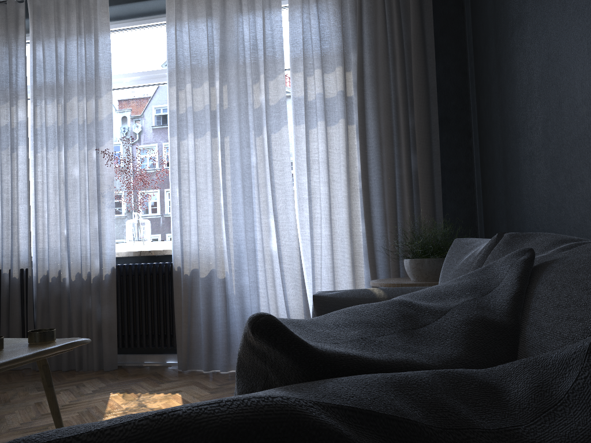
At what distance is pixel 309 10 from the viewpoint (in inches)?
134

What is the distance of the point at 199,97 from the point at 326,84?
2.89 ft

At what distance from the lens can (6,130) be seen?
387 cm

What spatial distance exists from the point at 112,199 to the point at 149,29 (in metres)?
1.45

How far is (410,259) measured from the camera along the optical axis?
2.43 m

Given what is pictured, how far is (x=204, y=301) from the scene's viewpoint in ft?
11.3

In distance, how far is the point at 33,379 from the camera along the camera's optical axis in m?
3.42

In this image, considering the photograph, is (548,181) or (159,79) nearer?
(548,181)

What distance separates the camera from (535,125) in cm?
190

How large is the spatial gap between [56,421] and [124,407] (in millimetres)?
1348

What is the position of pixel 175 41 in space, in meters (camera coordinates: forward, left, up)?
(3.57, 0.84, 1.31)

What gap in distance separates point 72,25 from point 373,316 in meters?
3.95

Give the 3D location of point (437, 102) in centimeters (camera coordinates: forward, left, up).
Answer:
(341, -95, 84)

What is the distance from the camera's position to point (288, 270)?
3305 mm

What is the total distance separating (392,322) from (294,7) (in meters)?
3.27

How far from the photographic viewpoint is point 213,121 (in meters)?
3.48

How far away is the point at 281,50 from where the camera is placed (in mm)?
3468

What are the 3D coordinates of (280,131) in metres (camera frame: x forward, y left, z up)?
(3.41, 0.10, 0.66)

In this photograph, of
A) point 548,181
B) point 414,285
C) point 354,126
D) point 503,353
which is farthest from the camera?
point 354,126

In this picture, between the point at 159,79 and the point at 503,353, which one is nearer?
the point at 503,353

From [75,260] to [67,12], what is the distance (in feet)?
5.97

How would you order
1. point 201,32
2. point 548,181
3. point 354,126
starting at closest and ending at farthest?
point 548,181
point 354,126
point 201,32
